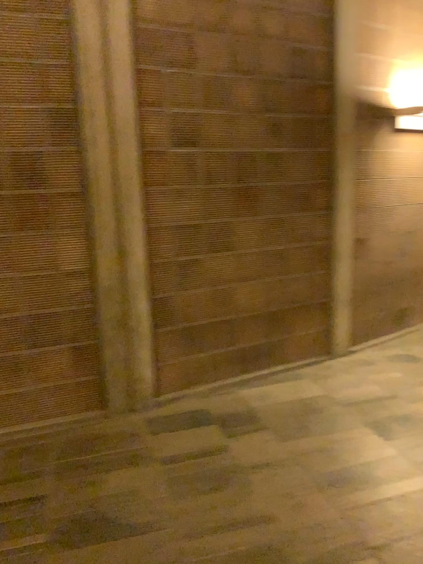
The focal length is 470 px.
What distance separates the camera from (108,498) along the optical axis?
2.43 m

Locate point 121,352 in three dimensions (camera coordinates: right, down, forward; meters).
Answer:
(-0.63, 0.50, 3.26)

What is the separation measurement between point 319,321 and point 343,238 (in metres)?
0.75

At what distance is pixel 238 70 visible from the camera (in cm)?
334

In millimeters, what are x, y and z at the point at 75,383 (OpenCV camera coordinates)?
(-933, 699, 3195)

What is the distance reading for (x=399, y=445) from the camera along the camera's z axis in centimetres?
279

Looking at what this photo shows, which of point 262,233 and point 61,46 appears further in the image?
point 262,233

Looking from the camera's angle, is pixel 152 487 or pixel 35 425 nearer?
pixel 152 487

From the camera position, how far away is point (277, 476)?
2.55m

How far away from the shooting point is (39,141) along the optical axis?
2.86m

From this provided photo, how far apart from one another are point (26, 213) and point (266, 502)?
215 cm

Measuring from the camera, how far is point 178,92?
316 centimetres

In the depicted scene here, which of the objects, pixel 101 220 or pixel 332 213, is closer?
pixel 101 220

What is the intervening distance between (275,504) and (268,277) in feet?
6.00

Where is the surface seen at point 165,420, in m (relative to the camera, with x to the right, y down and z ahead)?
(-0.32, 0.96, 3.21)

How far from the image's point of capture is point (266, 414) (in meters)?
3.25

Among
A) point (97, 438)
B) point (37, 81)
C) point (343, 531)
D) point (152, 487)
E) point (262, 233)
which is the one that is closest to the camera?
point (343, 531)

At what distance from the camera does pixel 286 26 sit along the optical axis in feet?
11.4

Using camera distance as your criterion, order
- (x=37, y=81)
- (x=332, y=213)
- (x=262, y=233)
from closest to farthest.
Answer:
(x=37, y=81)
(x=262, y=233)
(x=332, y=213)

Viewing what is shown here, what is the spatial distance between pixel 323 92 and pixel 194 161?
4.23ft

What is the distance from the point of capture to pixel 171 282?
3367mm

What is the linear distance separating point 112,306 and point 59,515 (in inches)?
51.5

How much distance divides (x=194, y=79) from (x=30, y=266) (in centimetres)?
165
